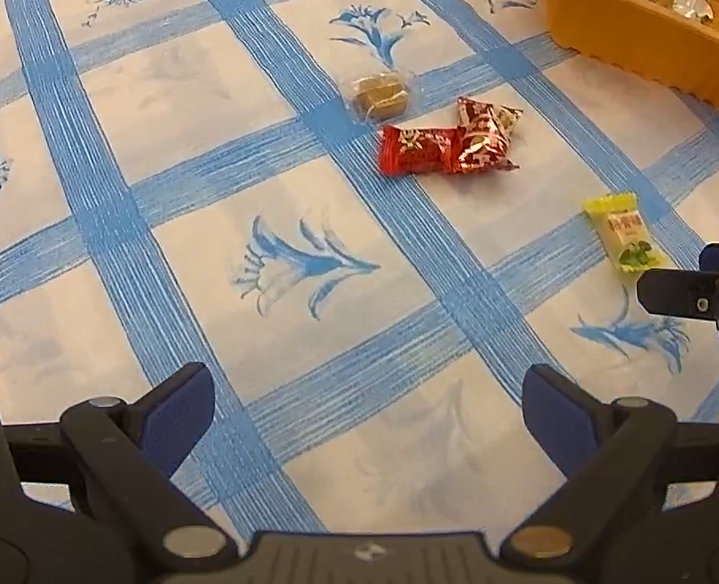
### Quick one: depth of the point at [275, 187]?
About 26.3 centimeters

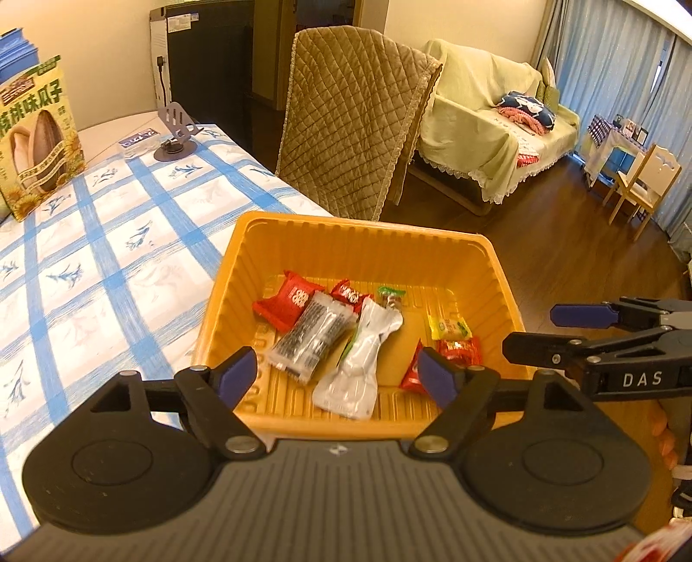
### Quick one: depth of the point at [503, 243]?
About 169.7 centimeters

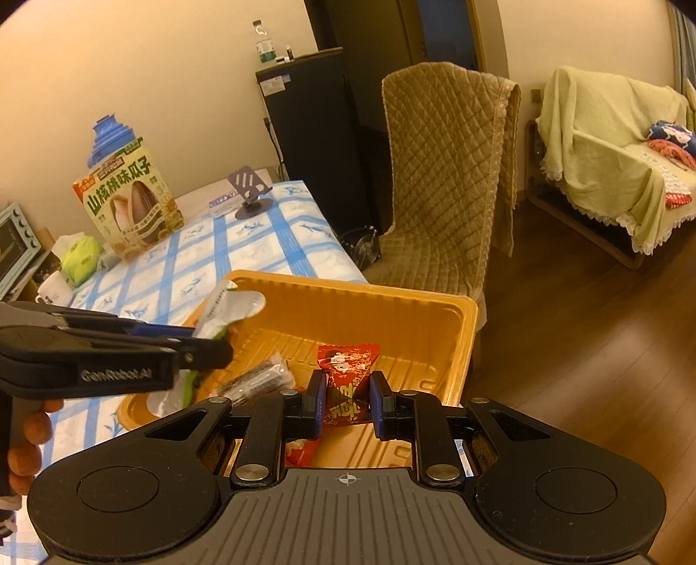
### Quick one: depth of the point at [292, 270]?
About 45.2 centimeters

